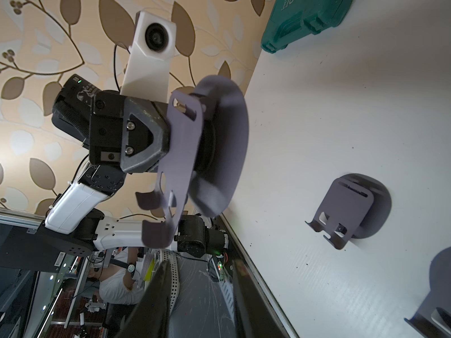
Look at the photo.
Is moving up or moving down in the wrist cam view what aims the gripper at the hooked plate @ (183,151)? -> up
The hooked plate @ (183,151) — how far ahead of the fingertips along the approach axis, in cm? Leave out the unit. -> 3.6
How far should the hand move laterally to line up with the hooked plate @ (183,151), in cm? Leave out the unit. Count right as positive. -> -1.1
